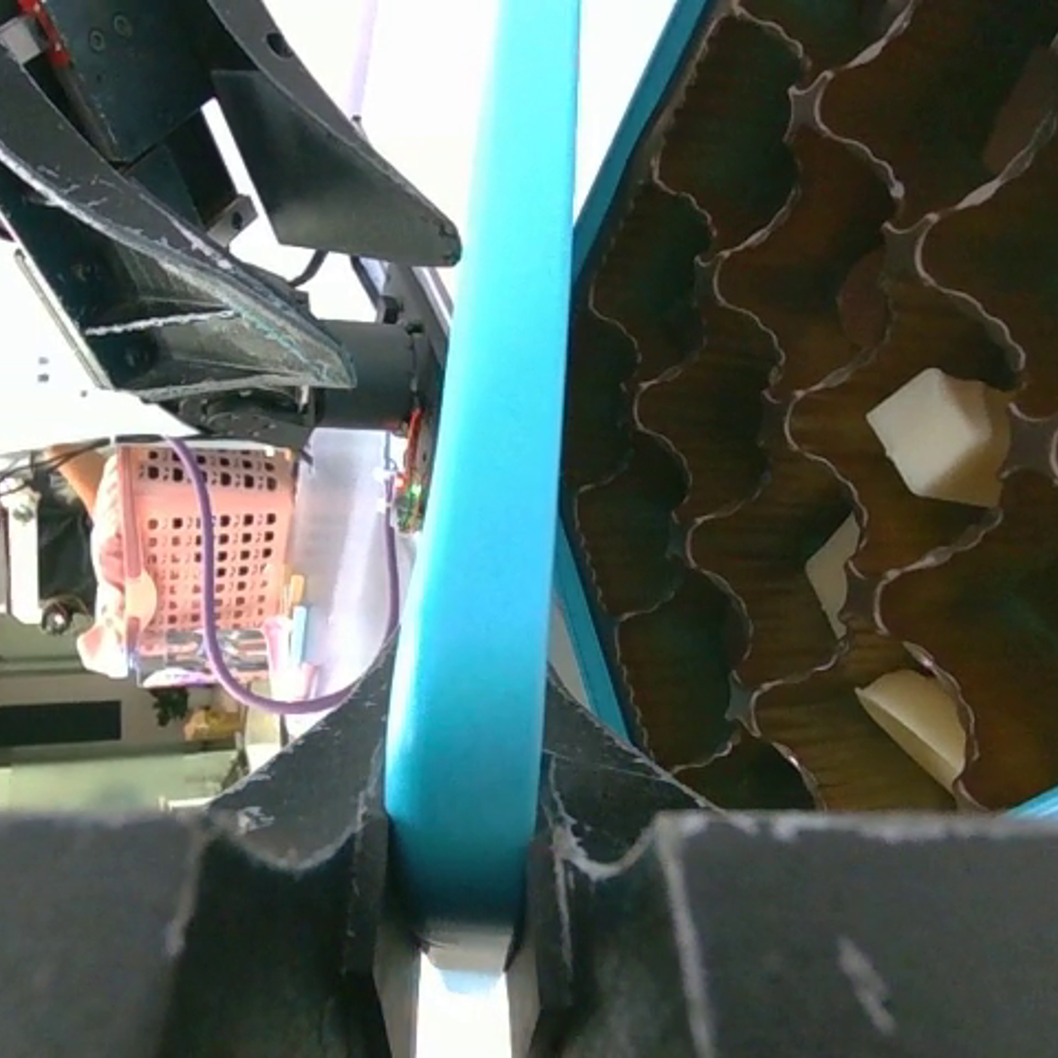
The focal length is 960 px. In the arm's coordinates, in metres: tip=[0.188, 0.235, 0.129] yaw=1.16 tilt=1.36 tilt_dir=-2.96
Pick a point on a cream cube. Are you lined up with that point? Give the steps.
Cream cube: at (937, 437)
Going straight down, the gripper lands at: (888, 630)
Offset right in the image ≈ 0.001 m
Offset up in the image ≈ 0.038 m
Image right, in the arm's axes = (cos(yaw), sin(yaw)) = (cos(1.16), sin(1.16)) = (0.399, 0.917)
Image up, in the arm's axes = (-sin(yaw), cos(yaw)) = (-0.917, 0.399)
Move = offset right × image right + offset up × image up = 0.001 × (0.399, 0.917) + 0.038 × (-0.917, 0.399) = (-0.034, 0.016) m
Goal = tip + move = (0.188, 0.235) + (-0.034, 0.016) = (0.154, 0.251) m
Distance to move = √((-0.034)² + 0.016²) = 0.038 m
Lined up (within 0.02 m)? 0.038 ≥ 0.02, so no
